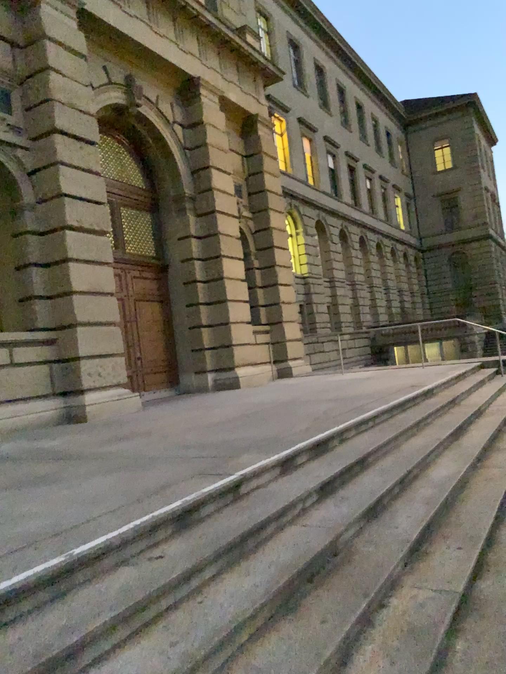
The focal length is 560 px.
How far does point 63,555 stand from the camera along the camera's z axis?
2.31 meters

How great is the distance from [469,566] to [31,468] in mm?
3169

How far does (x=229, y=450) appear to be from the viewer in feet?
14.0

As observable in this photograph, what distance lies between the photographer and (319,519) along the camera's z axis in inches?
129

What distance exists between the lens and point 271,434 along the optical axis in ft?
15.3

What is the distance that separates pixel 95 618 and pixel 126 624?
14 cm

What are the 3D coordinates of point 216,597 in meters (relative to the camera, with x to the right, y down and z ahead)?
(-0.15, 1.13, 2.36)

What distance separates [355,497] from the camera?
12.1 feet

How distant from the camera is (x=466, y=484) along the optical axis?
4645 millimetres

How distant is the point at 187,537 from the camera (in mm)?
2746

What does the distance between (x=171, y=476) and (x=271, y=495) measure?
0.68 m

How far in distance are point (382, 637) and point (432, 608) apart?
0.36 meters

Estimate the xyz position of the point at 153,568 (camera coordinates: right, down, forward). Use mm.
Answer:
(-429, 1037, 2432)

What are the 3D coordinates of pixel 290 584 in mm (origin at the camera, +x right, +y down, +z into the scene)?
(182, 1219, 2682)

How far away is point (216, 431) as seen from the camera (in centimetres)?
497

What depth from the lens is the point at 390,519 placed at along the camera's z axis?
358 centimetres
